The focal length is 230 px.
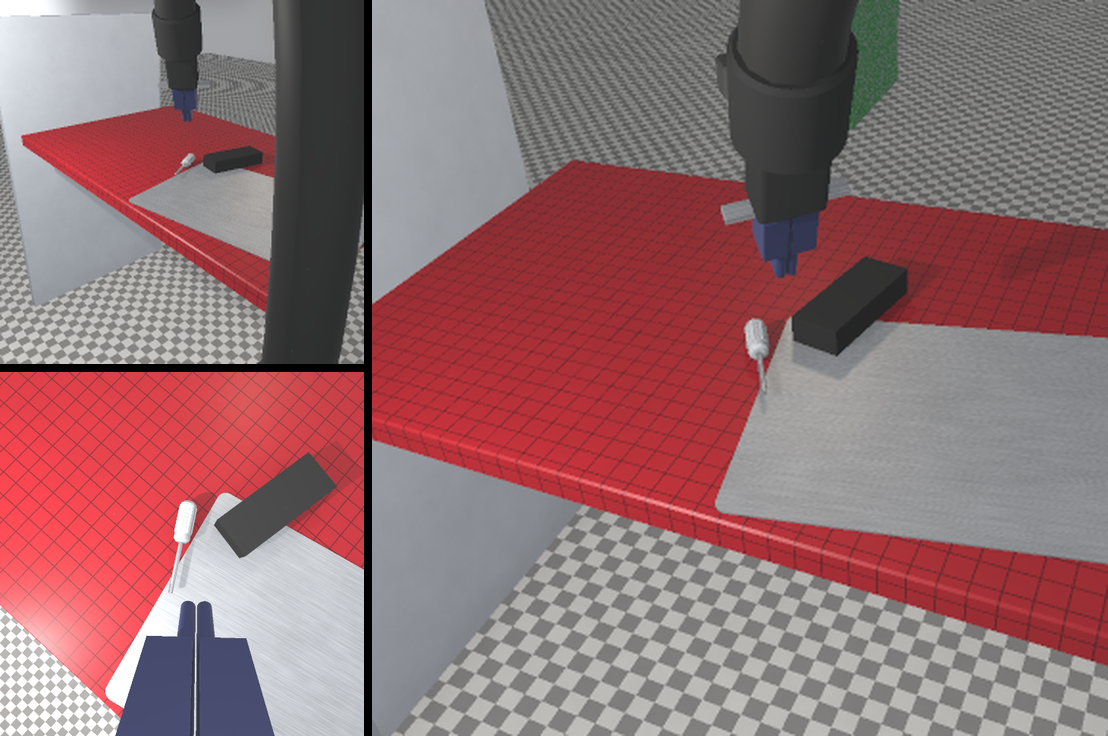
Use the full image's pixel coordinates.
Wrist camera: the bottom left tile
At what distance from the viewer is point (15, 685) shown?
82.9 centimetres

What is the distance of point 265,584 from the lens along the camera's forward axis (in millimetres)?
242

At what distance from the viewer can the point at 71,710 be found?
0.817m

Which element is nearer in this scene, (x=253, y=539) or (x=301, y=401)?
(x=253, y=539)

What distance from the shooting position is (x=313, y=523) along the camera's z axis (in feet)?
0.815

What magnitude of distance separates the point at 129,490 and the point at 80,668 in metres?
0.198

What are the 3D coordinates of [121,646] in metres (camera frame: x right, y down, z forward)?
(-0.063, 0.098, 0.240)

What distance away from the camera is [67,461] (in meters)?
0.260

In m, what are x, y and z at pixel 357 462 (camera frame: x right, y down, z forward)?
(0.203, -0.105, 0.254)

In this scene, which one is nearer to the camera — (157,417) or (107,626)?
(107,626)

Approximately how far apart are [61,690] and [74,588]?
801 millimetres

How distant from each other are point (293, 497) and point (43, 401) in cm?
30.2

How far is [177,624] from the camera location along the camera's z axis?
0.240m

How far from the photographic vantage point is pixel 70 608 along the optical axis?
0.245 metres

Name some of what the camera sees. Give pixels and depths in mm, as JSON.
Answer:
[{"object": "block", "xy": [274, 505], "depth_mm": 224}, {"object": "screwdriver", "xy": [183, 533], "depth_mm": 230}]

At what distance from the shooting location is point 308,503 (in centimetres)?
22.3

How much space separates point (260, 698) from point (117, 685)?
8.55 inches

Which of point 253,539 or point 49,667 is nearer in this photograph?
point 253,539
